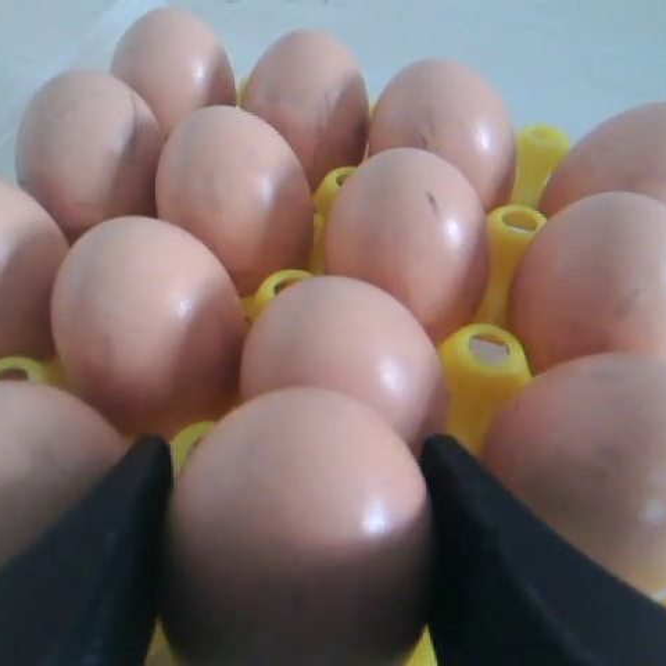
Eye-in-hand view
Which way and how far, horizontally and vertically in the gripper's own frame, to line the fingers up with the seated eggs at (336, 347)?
Right: 0.7 centimetres and up: 2.3 centimetres.

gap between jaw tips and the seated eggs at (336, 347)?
Roughly 2.5 centimetres.

